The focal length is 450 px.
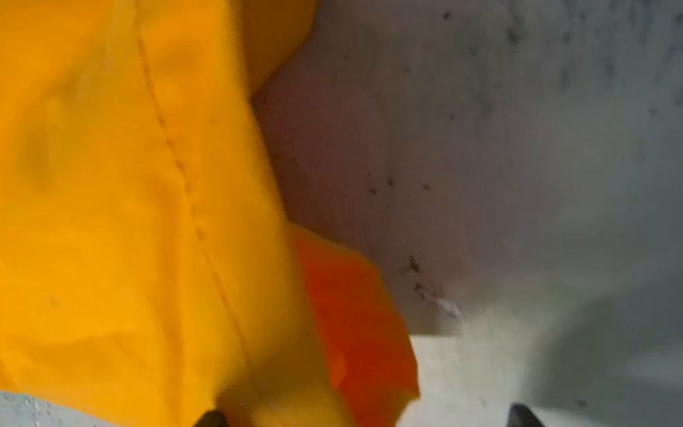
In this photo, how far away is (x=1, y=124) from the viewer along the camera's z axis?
11.7 cm

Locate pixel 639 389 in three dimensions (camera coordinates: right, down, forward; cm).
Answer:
(6.1, 3.3, 9.3)

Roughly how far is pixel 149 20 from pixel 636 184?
9.5 centimetres

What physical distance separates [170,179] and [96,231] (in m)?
0.028

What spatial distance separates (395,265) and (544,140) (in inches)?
1.77

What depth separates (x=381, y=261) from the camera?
0.115 meters

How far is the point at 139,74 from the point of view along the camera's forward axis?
0.085 m

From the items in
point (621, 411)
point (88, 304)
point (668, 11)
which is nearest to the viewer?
point (668, 11)

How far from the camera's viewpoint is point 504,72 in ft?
0.288

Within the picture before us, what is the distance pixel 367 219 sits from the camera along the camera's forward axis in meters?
0.114

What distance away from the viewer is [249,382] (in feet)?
0.297

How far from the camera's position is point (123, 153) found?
0.304 feet

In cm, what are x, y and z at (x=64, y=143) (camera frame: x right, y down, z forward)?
(-6.2, -1.5, 10.3)

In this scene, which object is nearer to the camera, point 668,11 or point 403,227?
point 668,11

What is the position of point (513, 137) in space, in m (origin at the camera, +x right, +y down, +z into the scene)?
(0.036, -0.015, 0.091)

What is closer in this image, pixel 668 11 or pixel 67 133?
pixel 668 11

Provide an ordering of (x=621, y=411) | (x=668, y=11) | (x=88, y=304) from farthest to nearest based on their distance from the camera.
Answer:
1. (x=88, y=304)
2. (x=621, y=411)
3. (x=668, y=11)

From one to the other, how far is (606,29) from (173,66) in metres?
0.080

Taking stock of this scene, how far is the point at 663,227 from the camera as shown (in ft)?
0.270

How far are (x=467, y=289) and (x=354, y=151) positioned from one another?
0.132 feet

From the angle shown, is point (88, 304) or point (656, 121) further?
point (88, 304)

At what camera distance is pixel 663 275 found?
84mm

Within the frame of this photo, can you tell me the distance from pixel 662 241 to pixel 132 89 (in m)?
0.104
